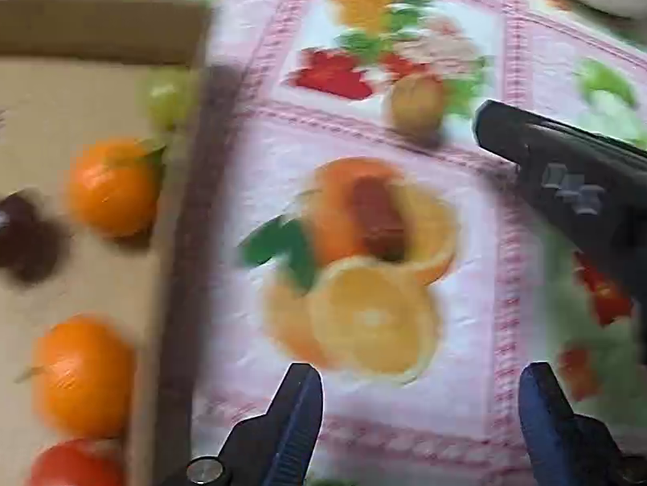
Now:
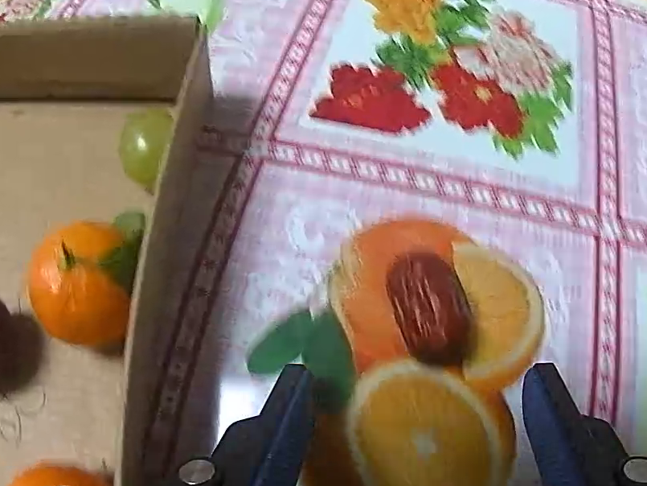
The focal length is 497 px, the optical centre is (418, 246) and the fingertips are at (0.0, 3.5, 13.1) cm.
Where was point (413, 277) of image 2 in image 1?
[365, 194]
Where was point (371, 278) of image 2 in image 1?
[332, 199]
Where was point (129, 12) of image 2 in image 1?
out of view
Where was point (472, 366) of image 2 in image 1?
[407, 264]
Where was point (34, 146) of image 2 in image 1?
[55, 93]
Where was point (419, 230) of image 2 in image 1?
[369, 168]
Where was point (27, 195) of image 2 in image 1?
[50, 131]
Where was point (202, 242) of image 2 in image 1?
[198, 170]
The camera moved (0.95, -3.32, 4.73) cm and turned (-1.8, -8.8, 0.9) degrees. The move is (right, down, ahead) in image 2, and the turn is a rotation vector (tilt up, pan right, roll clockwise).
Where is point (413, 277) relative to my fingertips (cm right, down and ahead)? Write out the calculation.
In image 1: (365, 194)
Lens distortion: small
Corrected for the turn = (365, 194) rotated by (1.8, 8.8, -0.9) degrees = (441, 179)
Disparity in y = 179 − 277 = -98 px
Pixels from centre = 179 − 246 = -67 px
Depth = (focal length × move down − pixels from centre × move ahead) ÷ disparity = (497 × (-3.32) − (-67) × 4.73) ÷ (-98) = (-1650.04 − (-316.91)) ÷ (-98) = -1333.13 ÷ (-98) = 13.6 cm
Right of the camera = (x − centre x) × depth ÷ focal length = (413 − 418) × 13.6 ÷ 497 = -0.1 cm
Down from the camera = (y − centre y) × depth ÷ focal length = (277 − 246) × 13.6 ÷ 497 = 0.8 cm
Offset = (right, down, depth) − fingertips = (-0.1, 0.8, 13.6) − (0.0, 3.5, 13.1) = (-0.1, -2.7, 0.5) cm
Between the fingers? no
